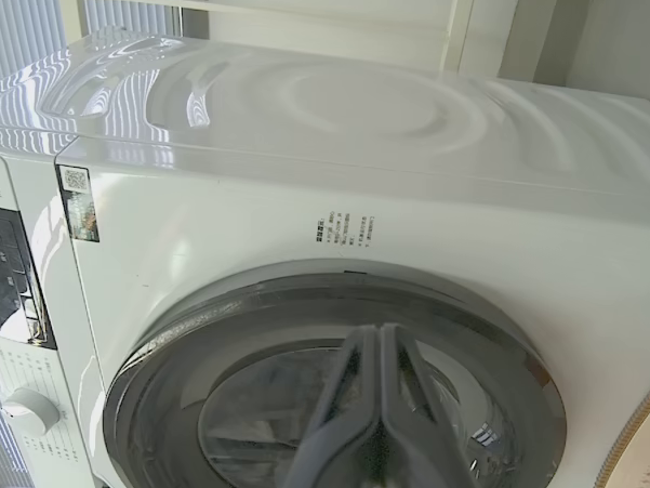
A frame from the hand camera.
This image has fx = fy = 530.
**Question:** Which sits further from the lens, point [294, 88] or point [618, 82]? Format: JSON
**Answer:** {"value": "point [618, 82]"}

**Question:** In this picture, how far from the camera is point [456, 8] in millimeters? Format: JSON
**Answer:** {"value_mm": 1211}

**Question:** How far is point [146, 254] from me, looking through this camera in millimeters? Format: JSON
**Answer:** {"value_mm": 480}

**Question:** how far point [294, 88] from point [483, 279]
Use millimeters. Format: JSON
**Answer:** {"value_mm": 365}

**Question:** How far is point [146, 254] from point [456, 8] in millimeters? Format: JSON
**Answer:** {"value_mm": 1008}

**Question:** How far from point [90, 168] is point [127, 361] in millimeters? Format: JSON
**Answer:** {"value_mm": 173}

**Question:** If I'm looking through this camera, how far away is point [90, 168] in millimeters? Format: JSON
**Answer:** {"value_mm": 446}

